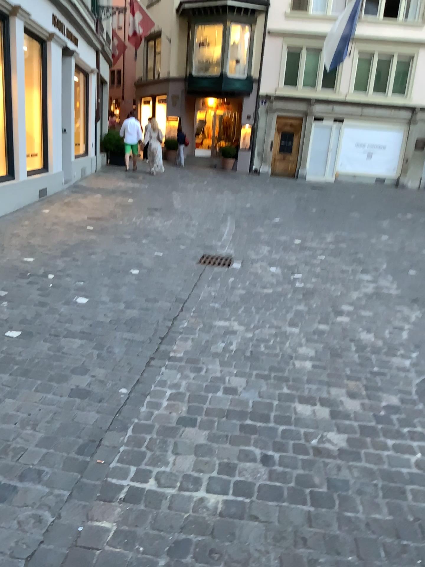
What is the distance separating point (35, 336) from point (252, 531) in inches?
74.3

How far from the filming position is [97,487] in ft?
5.89

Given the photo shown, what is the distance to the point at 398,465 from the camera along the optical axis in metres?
2.02

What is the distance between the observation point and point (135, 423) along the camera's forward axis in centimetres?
222

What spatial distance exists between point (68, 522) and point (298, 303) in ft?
8.67

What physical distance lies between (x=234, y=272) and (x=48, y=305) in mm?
1863

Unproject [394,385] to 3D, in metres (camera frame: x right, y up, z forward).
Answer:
(1.01, -0.60, 2.61)

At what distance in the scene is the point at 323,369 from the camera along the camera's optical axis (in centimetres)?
280

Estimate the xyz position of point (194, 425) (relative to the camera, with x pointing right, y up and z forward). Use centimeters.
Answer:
(-8, -70, 224)

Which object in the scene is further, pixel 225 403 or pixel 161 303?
pixel 161 303

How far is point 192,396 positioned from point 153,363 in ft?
1.40

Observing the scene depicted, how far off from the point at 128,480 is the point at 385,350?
1.86 metres

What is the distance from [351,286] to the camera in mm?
4148

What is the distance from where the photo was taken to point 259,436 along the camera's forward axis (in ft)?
7.12

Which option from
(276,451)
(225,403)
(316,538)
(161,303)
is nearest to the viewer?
(316,538)

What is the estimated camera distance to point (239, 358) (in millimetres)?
2932

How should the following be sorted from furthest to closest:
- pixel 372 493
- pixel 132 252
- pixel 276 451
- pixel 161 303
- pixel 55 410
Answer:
pixel 132 252 > pixel 161 303 > pixel 55 410 > pixel 276 451 > pixel 372 493

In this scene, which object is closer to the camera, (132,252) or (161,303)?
(161,303)

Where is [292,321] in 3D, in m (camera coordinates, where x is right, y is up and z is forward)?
(0.60, -0.33, 3.53)

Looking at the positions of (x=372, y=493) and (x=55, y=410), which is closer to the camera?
(x=372, y=493)

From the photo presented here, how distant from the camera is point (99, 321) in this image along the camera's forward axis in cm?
331

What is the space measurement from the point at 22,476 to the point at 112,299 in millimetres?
2030

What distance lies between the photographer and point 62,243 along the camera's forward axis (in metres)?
4.77
